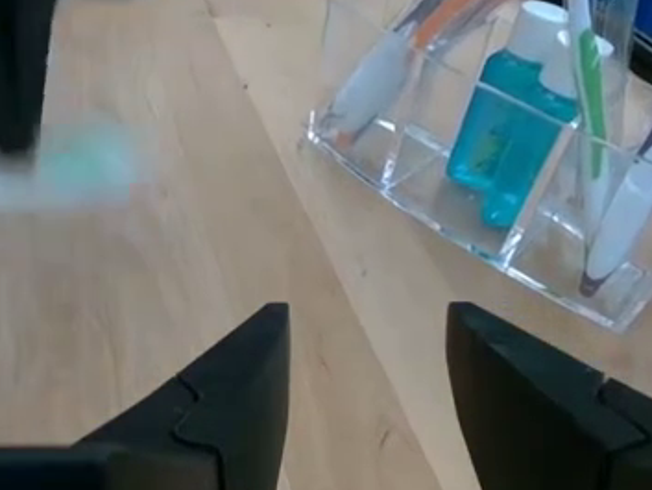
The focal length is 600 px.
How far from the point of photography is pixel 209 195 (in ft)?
0.916

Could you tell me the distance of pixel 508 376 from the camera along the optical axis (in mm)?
80

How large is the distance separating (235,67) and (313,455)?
0.252 meters

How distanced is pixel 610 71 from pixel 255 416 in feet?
0.658

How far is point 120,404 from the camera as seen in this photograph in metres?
0.199

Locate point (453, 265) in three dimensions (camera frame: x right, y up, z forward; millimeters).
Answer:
(57, -9, 273)

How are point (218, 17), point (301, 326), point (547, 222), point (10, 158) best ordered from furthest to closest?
point (218, 17), point (547, 222), point (301, 326), point (10, 158)

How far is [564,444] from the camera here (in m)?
0.068

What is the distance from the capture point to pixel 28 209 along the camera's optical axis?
25.3 cm

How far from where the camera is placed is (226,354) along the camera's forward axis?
82 millimetres

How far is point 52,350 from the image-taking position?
208mm

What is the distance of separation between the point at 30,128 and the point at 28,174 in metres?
0.082

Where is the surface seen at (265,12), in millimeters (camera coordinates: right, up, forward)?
(-45, 171, 431)

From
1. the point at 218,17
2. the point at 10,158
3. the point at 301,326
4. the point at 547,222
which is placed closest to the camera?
the point at 10,158

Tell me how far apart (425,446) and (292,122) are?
0.637ft

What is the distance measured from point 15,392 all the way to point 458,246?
0.631ft

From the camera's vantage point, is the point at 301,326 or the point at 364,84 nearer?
the point at 301,326

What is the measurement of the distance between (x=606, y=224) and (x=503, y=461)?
182mm

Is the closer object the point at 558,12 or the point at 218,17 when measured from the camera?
the point at 558,12

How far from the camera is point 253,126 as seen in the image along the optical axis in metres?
0.324

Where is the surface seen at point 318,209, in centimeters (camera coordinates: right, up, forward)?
(-0.4, 1.7, 28.5)

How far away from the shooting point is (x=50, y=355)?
20.6 cm
